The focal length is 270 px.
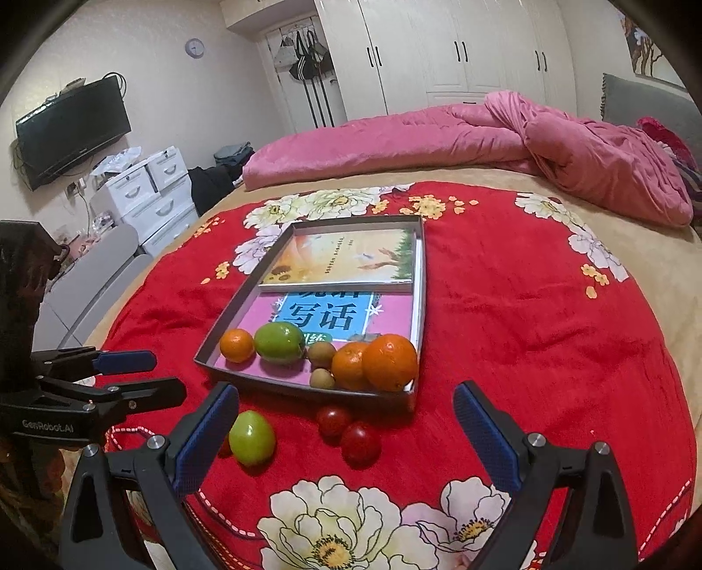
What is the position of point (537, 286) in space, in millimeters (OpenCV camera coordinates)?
(222, -24, 260)

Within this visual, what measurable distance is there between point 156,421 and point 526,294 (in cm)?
45.1

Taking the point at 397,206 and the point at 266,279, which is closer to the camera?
the point at 266,279

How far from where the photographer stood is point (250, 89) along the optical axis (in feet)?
6.996

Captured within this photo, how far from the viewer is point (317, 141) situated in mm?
774

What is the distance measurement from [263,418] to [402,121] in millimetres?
1236

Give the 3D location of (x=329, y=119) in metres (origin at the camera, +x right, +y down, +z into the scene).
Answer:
(-0.236, -2.305, 2.726)

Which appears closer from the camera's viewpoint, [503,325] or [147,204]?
[503,325]

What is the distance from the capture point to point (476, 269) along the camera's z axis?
0.307 metres

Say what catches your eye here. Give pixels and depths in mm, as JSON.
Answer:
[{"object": "grey tray", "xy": [228, 319], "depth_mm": 309}, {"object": "small green fruit", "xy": [252, 437], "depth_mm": 192}]

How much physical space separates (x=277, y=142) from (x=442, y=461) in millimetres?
1049

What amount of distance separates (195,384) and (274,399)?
0.348ft

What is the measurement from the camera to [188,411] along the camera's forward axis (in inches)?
9.36

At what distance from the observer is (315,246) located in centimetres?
41.6

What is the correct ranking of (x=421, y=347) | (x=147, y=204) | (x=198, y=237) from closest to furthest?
(x=421, y=347) < (x=198, y=237) < (x=147, y=204)

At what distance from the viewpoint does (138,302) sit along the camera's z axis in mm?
426

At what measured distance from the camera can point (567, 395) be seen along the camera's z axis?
167 millimetres

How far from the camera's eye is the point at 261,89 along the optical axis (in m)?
2.281
